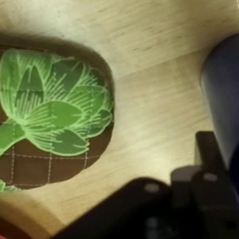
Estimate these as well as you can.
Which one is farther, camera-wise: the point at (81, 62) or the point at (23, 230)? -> point at (23, 230)
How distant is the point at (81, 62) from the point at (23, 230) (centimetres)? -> 15.5
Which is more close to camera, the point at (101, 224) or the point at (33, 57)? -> point at (101, 224)
